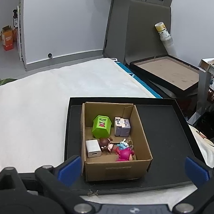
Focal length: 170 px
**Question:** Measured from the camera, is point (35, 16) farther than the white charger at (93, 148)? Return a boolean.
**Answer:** True

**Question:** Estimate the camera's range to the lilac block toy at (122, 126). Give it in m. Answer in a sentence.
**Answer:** The lilac block toy at (122, 126) has a depth from the camera of 0.519 metres.

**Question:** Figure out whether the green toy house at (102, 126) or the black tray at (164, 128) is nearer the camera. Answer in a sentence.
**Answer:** Checking the black tray at (164, 128) against the green toy house at (102, 126), the one with less depth is the green toy house.

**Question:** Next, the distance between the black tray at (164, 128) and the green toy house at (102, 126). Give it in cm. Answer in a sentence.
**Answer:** The green toy house at (102, 126) lies at a distance from the black tray at (164, 128) of about 23.9 centimetres.

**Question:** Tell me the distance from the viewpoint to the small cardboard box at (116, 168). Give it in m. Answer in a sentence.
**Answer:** The small cardboard box at (116, 168) sits 0.377 metres from the camera.

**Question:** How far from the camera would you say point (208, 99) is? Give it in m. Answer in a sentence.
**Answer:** Along the camera's viewing axis, point (208, 99) is 0.804 metres out.

